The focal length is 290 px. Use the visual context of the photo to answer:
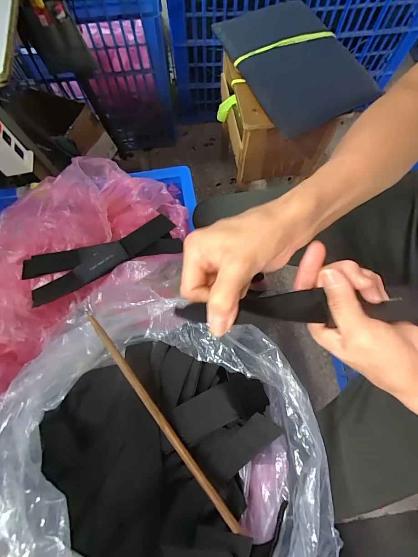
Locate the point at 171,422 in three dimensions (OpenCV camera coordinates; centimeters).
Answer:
(-5.2, 20.1, 40.2)

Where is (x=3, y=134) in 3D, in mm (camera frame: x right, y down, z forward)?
(-312, -219, 437)

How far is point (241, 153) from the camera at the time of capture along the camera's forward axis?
2.452 feet

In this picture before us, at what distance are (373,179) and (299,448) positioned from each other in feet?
1.00

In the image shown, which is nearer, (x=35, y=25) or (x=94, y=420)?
(x=94, y=420)

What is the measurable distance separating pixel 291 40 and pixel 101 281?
0.68 meters

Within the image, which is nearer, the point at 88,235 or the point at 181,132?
the point at 88,235

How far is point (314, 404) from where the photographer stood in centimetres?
83.1

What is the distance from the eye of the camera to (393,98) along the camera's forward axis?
26.3cm

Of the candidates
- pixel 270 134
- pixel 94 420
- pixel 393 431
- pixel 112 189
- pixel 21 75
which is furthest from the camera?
pixel 21 75

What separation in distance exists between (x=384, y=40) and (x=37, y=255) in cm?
122.5

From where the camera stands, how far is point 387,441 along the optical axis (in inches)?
13.95

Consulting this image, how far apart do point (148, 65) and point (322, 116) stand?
0.58 meters

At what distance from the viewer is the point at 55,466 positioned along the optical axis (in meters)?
0.37

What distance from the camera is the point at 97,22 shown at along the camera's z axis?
28.76 inches

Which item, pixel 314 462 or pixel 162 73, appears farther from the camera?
pixel 162 73

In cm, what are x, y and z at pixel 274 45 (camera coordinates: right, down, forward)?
(14.6, -51.9, 64.2)

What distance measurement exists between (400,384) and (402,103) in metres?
0.24

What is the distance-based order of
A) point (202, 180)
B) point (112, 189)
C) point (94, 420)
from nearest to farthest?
point (94, 420)
point (112, 189)
point (202, 180)

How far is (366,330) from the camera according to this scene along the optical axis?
0.691 ft

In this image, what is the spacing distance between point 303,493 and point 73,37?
3.221ft

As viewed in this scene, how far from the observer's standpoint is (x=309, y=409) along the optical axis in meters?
0.34

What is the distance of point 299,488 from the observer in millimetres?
326
